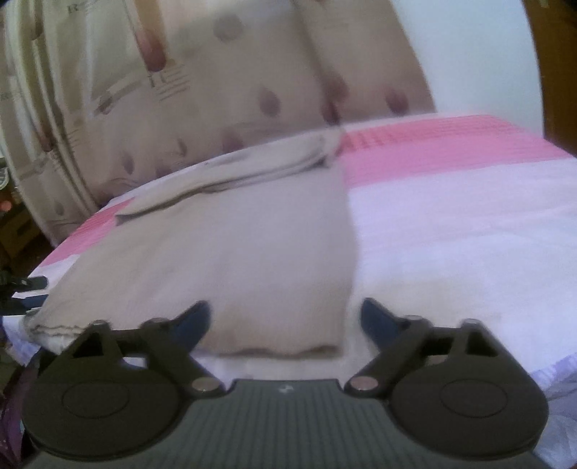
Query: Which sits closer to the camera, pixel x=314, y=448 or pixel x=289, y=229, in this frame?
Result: pixel x=314, y=448
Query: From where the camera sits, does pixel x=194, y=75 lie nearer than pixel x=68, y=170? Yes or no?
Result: yes
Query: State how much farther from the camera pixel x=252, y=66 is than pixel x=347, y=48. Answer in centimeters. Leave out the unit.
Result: 8.4
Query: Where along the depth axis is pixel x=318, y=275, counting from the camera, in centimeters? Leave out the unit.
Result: 19.7
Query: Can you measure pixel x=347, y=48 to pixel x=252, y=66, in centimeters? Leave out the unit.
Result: 23.4
